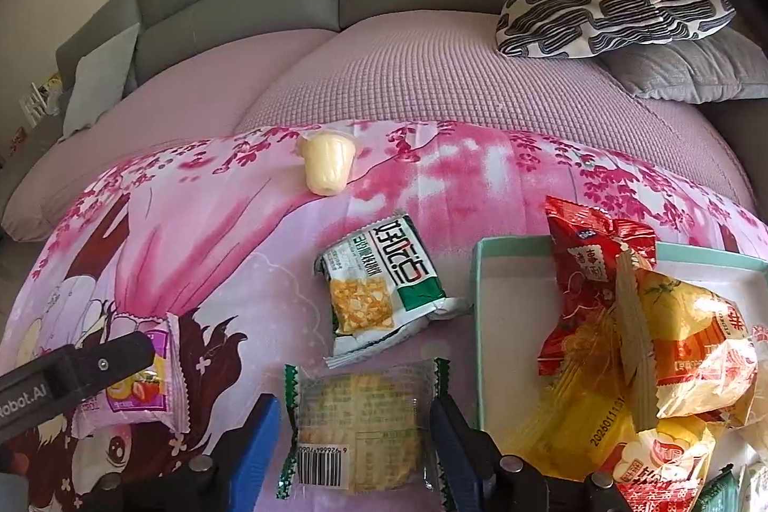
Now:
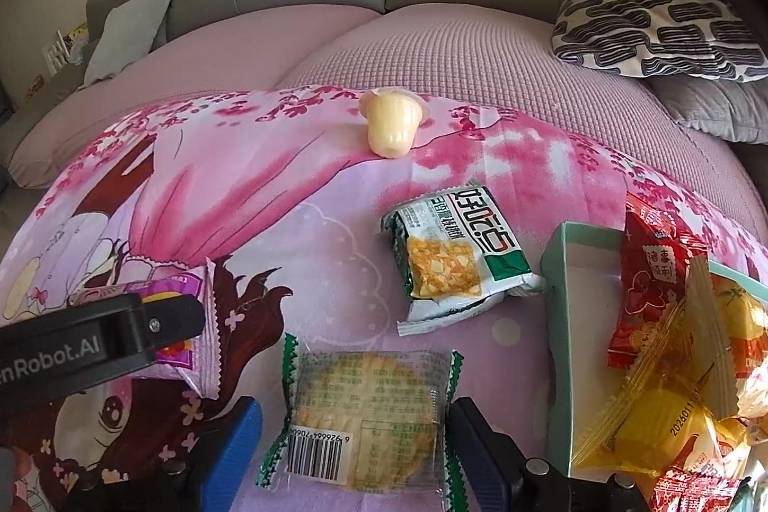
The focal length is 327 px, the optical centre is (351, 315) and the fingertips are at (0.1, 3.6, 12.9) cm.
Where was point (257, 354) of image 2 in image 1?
[222, 393]
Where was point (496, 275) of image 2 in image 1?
[407, 306]
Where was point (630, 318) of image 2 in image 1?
[563, 322]
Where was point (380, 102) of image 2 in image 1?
[311, 146]
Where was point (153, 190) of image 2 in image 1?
[131, 251]
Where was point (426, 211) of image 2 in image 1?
[348, 252]
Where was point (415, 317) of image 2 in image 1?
[339, 352]
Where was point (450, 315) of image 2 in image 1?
[368, 346]
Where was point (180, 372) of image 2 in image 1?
[156, 415]
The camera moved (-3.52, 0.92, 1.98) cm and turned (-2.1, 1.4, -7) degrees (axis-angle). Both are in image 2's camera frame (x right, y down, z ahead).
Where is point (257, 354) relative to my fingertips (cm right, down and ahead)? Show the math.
In image 1: (222, 393)
Lens distortion: too large to triangulate
Depth by eye ≈ 14.4 cm
Right of the camera ≈ -4.3 cm
Down from the camera ≈ 1.8 cm
Offset = (right, down, depth) - fingertips = (-4.3, 1.8, 14.4) - (0.1, 3.6, 12.9) = (-4.4, -1.8, 1.5) cm
Is that point where the fingertips would close? no
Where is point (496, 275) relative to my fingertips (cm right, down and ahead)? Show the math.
In image 1: (407, 306)
Lens distortion: too large to triangulate
Depth by eye ≈ 11.7 cm
Right of the camera ≈ 5.6 cm
Down from the camera ≈ -1.5 cm
Offset = (right, down, depth) - fingertips = (5.6, -1.5, 11.7) - (0.1, 3.6, 12.9) = (5.5, -5.1, -1.2) cm
Is that point where the fingertips would close? no
